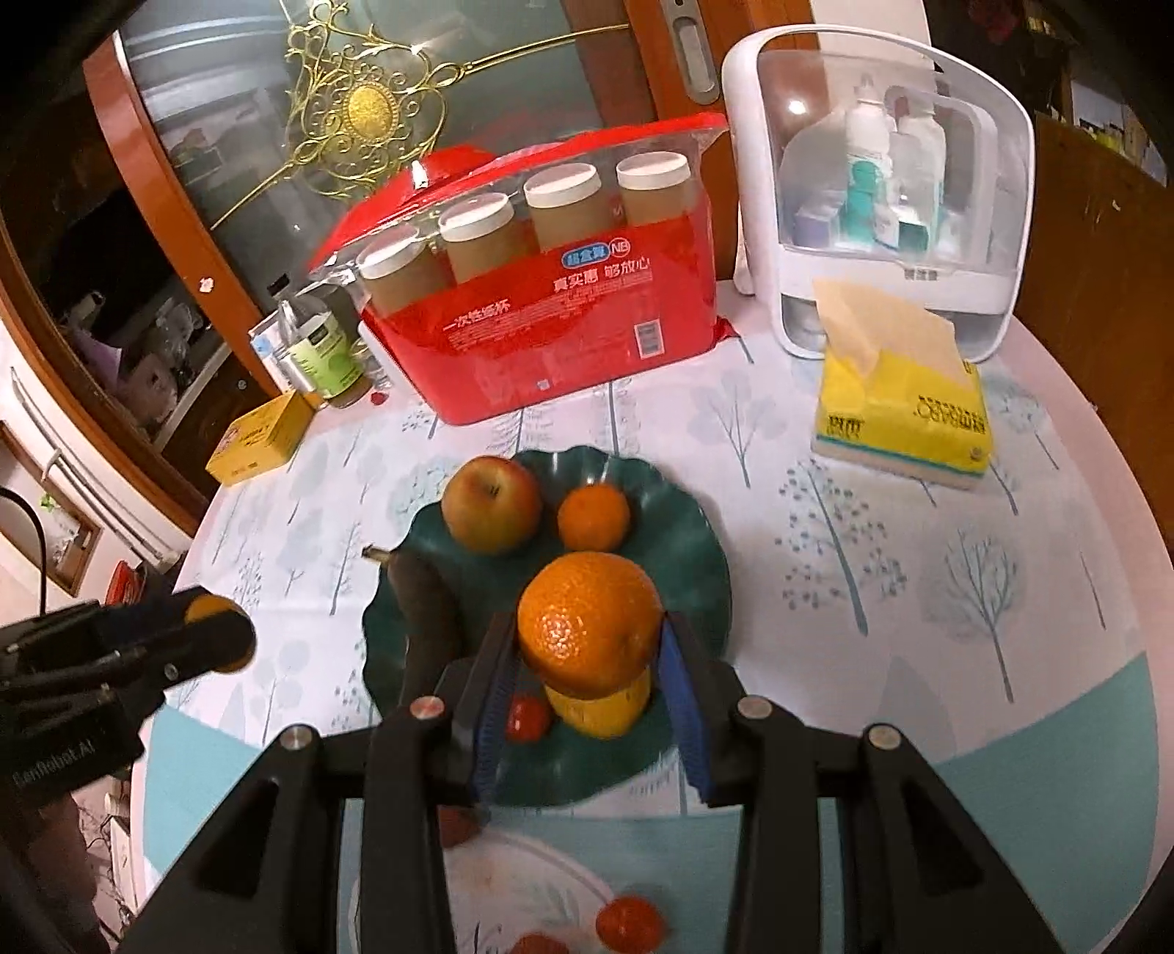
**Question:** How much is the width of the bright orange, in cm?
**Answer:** 3.6

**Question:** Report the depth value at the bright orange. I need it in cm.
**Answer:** 10.2

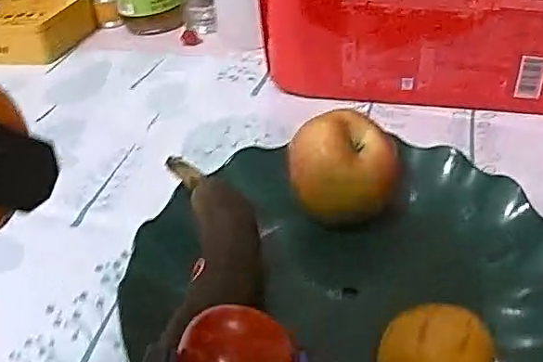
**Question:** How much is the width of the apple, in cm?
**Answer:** 6.3

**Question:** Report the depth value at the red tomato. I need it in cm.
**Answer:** 11.3

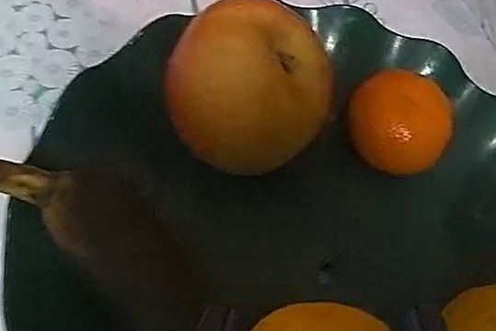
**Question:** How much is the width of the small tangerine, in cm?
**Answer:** 4.7

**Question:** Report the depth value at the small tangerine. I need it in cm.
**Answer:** 22.9

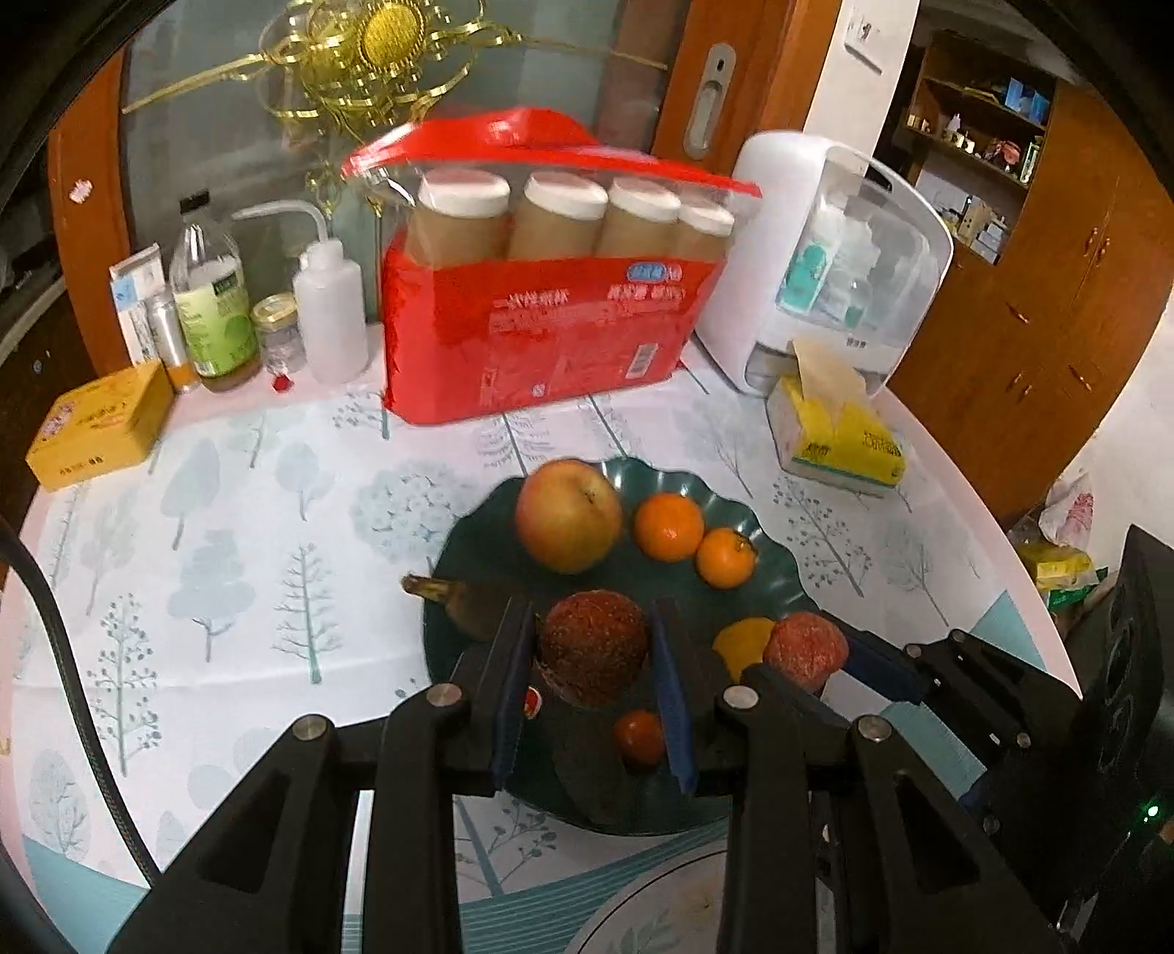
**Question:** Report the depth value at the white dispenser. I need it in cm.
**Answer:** 41.0

